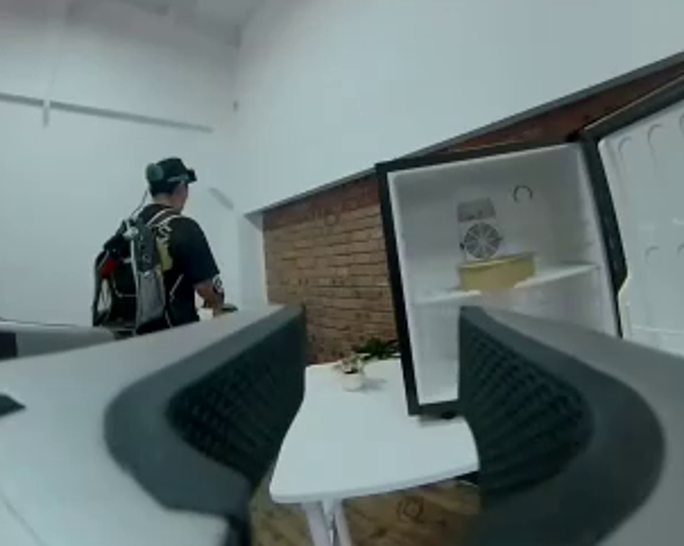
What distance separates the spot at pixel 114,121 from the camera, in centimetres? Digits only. 207.2
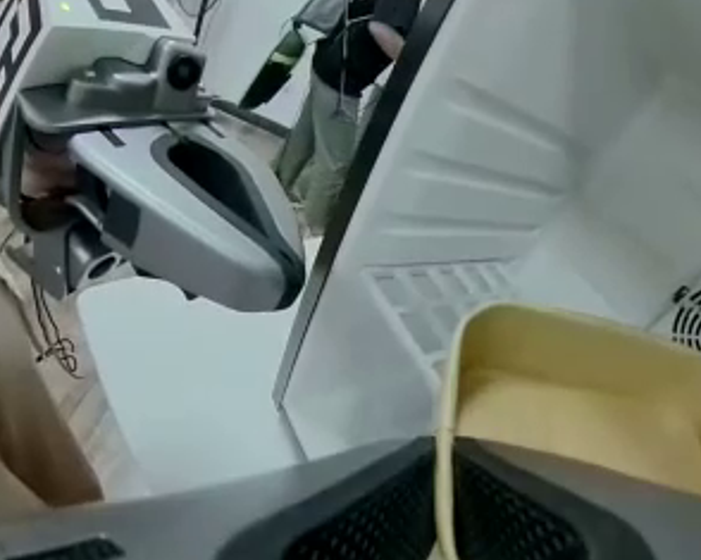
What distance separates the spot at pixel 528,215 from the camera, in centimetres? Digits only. 26.5
